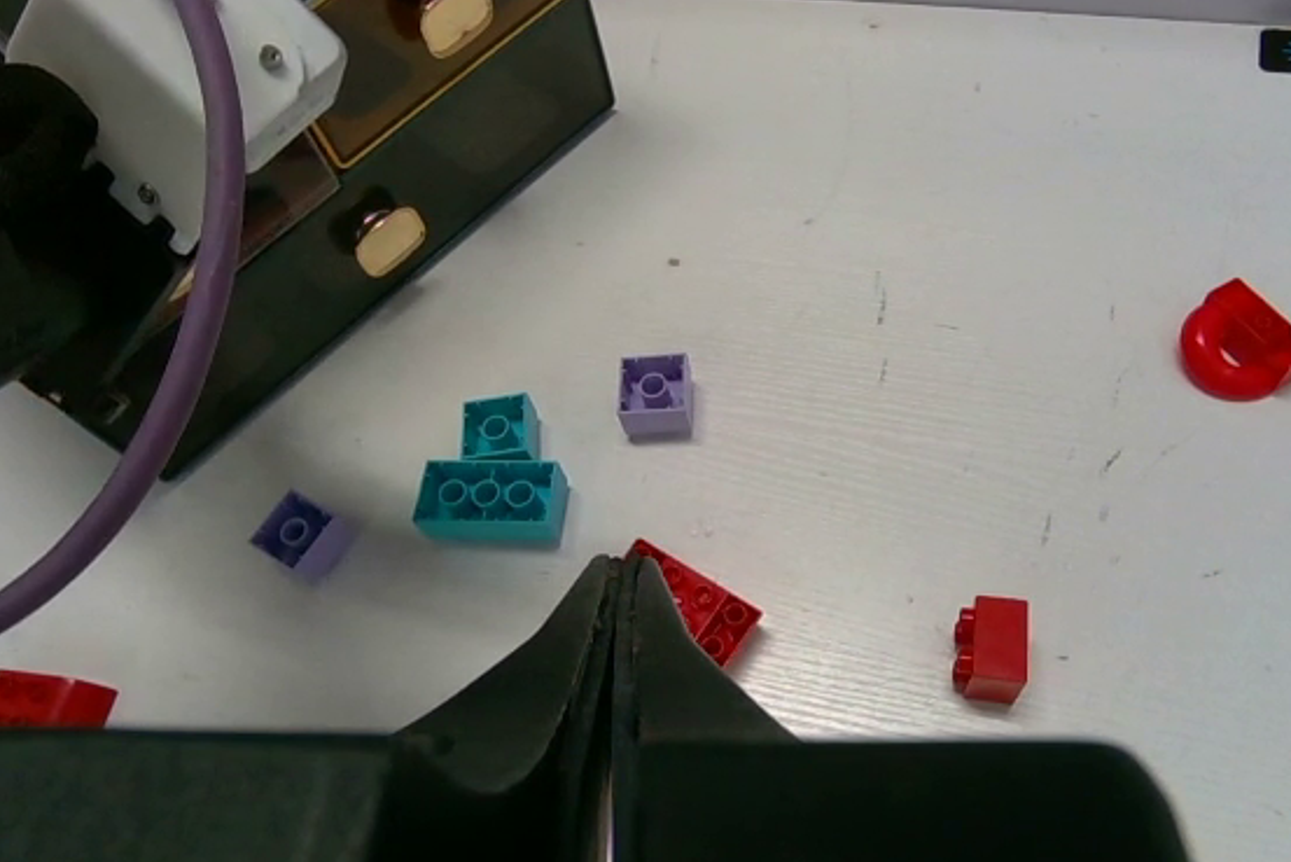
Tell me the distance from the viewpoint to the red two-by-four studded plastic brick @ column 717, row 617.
14.5 inches

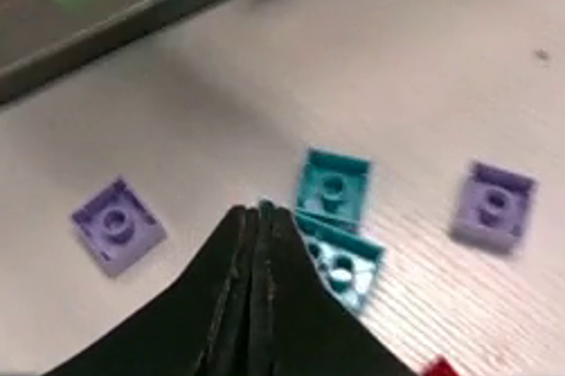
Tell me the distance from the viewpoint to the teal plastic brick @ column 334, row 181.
16.6 inches

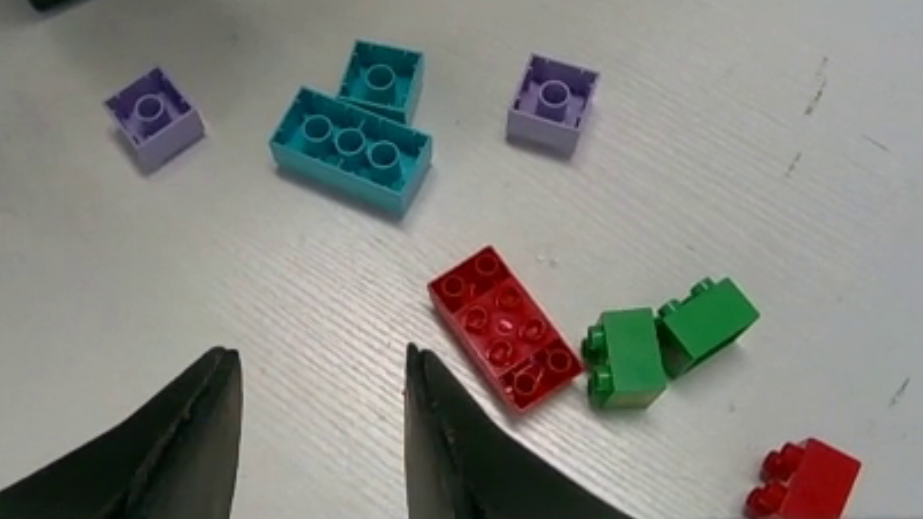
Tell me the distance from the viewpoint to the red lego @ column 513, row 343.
13.9 inches

